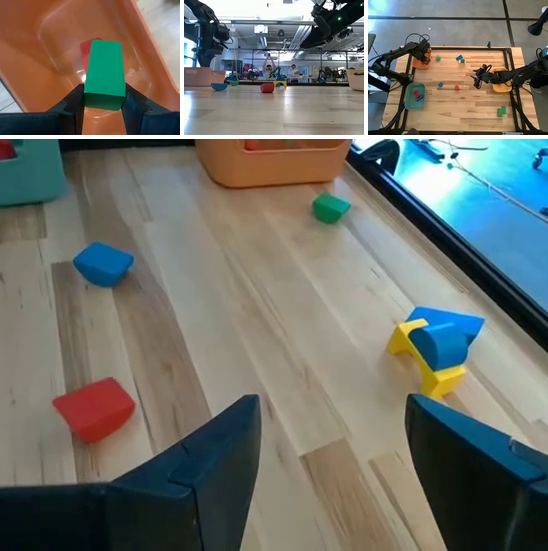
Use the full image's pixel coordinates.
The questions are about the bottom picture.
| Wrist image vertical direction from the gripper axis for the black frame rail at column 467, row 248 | Up. |
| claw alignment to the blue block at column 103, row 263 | 18.0 centimetres left; 1.1 centimetres up. |
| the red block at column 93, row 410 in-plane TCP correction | 14.0 centimetres left; 6.3 centimetres down. |
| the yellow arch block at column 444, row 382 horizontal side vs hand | Right. |
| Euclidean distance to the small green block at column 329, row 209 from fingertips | 36.7 centimetres. |
